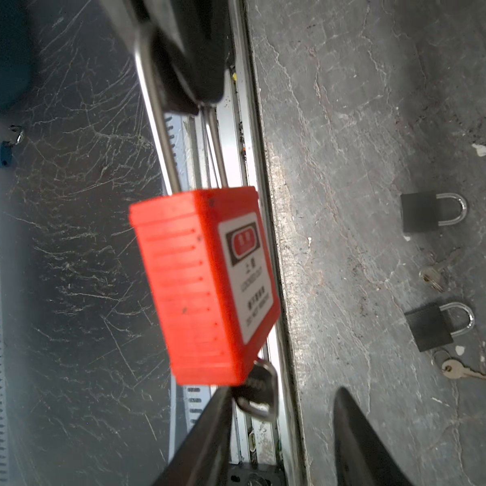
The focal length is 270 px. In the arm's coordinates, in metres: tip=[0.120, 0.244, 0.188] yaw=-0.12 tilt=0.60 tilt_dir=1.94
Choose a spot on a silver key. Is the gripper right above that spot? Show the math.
Silver key: pixel (258, 391)
Where the gripper would land: (279, 398)
Gap right in the picture ≈ -0.001 m
Gap up in the picture ≈ 0.009 m
Picture right, in the arm's axes = (cos(yaw), sin(yaw)) = (cos(-0.12), sin(-0.12)) = (0.993, -0.120)
Picture up, in the arm's axes = (-sin(yaw), cos(yaw)) = (0.120, 0.993)
Move = gap right * picture right + gap up * picture up = -0.001 * (0.993, -0.120) + 0.009 * (0.120, 0.993) = (0.000, 0.009) m
Target = tip + move = (0.120, 0.244) + (0.000, 0.009) = (0.120, 0.253) m
Length of the move = sqrt(0.000^2 + 0.009^2) = 0.009 m
Lined up (within 0.02 m)? 0.009 < 0.02, so yes
